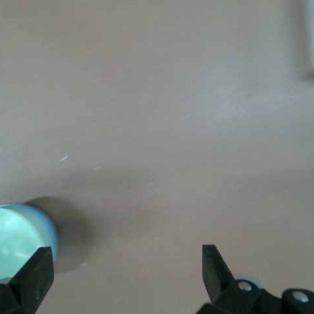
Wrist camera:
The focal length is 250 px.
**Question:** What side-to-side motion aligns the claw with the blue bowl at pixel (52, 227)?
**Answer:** 13.7 centimetres left.

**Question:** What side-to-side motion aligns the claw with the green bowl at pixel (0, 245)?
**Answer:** 21.8 centimetres left.

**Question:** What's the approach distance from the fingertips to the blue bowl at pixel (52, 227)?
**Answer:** 24.0 centimetres.

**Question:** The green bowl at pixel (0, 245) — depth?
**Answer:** 40.0 centimetres.

